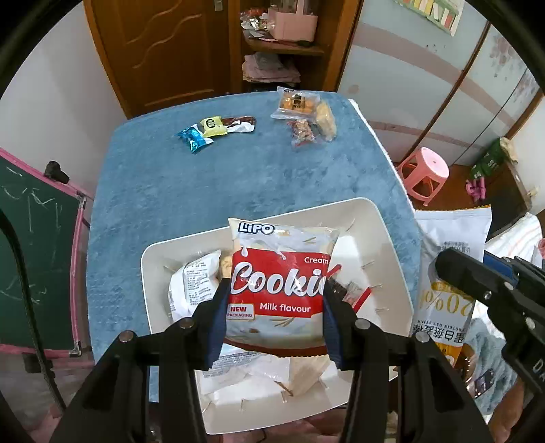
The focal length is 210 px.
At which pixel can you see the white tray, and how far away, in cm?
[382, 239], 25.8 cm

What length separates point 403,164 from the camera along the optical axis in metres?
1.167

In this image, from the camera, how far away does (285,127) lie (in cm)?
42.1

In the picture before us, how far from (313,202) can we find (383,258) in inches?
6.02

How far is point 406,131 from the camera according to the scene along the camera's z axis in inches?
38.64

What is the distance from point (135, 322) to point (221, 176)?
29.5cm

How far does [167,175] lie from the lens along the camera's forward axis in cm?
36.1

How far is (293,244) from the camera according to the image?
0.359 feet

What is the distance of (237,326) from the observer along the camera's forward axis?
9.3 cm

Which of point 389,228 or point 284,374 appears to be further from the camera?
point 389,228

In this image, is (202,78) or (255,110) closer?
(255,110)

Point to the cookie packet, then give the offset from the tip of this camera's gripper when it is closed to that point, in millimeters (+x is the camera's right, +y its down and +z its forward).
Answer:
[278,285], offset (4, -9, -33)

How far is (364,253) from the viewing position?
30.5 centimetres

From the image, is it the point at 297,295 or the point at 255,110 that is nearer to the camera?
the point at 297,295

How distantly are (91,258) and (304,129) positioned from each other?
1.626ft

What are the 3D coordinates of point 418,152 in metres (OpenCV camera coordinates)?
(0.917, -0.492, 1.003)

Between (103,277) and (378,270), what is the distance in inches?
18.11

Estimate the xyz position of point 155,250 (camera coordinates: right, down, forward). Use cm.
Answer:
(-14.3, 2.4, 23.2)

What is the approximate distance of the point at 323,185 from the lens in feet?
1.206
